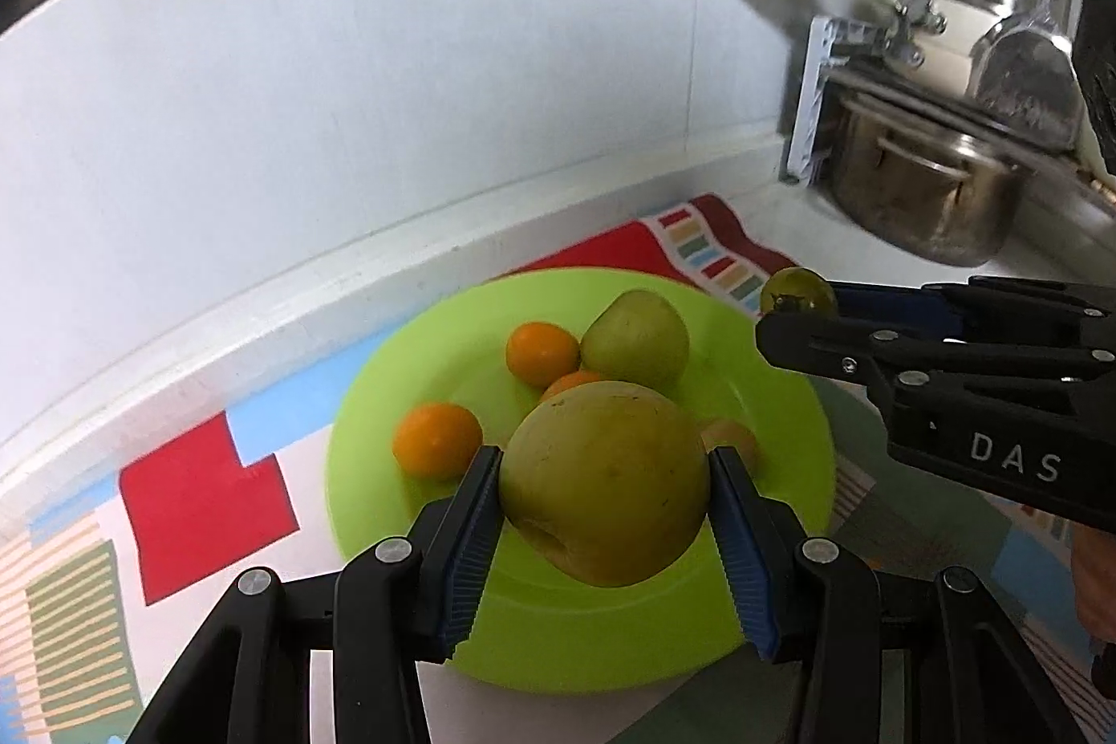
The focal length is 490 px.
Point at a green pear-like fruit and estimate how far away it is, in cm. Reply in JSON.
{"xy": [635, 341], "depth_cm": 21.0}
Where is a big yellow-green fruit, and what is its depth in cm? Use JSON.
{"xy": [604, 475], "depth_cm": 9.3}
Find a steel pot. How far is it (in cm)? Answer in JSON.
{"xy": [930, 189], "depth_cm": 31.5}
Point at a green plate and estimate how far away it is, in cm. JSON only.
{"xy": [546, 631], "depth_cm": 14.3}
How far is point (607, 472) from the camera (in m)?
0.094
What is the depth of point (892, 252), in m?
0.360
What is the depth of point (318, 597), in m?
0.064
